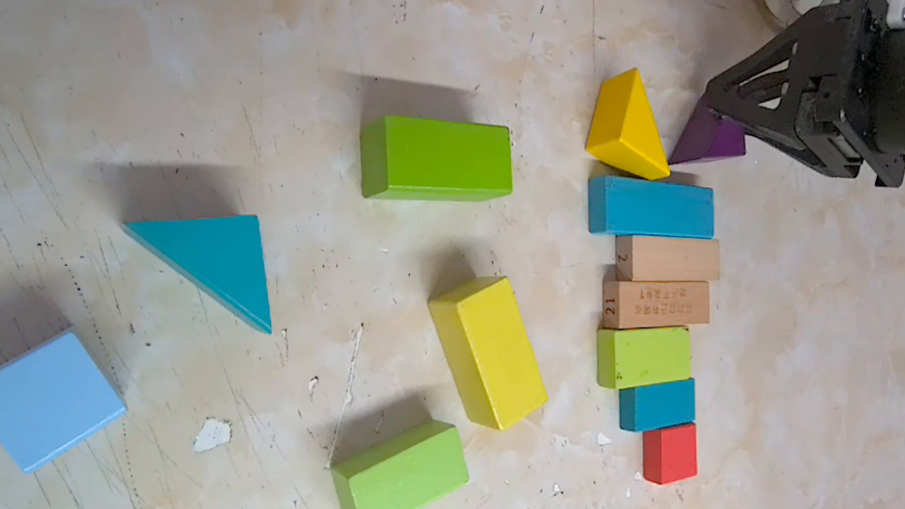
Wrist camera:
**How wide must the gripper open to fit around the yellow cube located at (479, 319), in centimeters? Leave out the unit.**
3.8

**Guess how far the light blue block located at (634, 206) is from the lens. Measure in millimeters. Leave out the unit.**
351

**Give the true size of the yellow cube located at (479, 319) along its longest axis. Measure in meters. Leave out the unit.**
0.063

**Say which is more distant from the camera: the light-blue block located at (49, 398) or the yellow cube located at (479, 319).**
yellow cube

